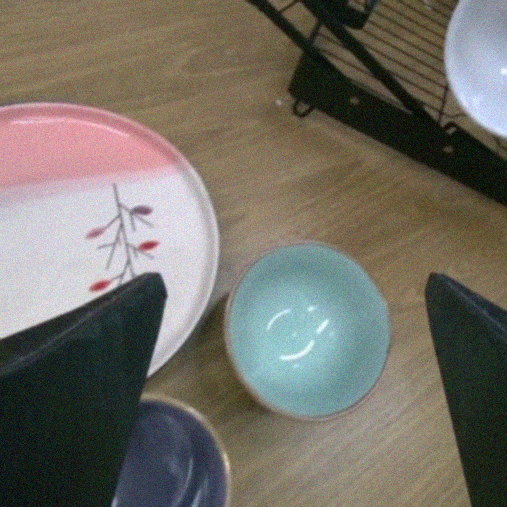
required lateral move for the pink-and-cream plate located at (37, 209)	left
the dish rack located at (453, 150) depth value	16.4 inches
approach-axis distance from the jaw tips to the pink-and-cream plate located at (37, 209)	4.7 inches
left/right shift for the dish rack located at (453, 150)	right by 5.2 inches
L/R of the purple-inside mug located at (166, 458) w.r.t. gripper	left
